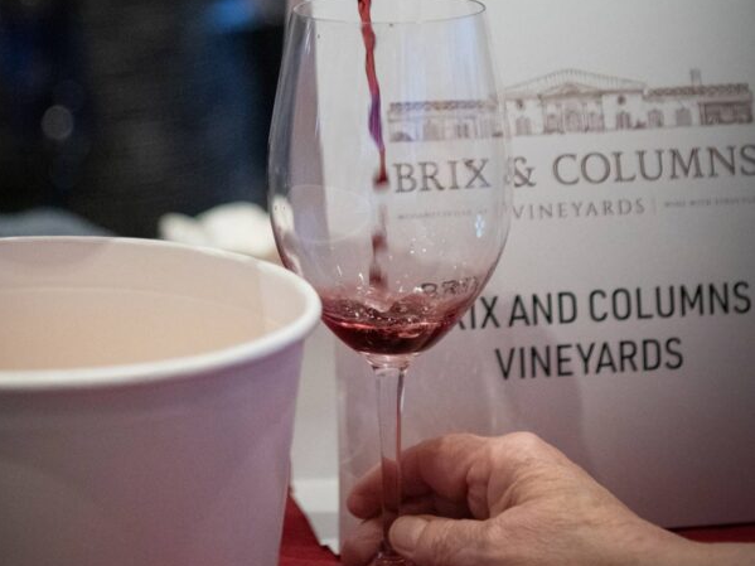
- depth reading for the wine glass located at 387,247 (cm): 66
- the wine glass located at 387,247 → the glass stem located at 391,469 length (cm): 7
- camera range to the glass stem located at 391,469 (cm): 67
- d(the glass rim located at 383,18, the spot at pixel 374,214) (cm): 7
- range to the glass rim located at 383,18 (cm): 69
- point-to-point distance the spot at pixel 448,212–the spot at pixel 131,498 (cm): 16
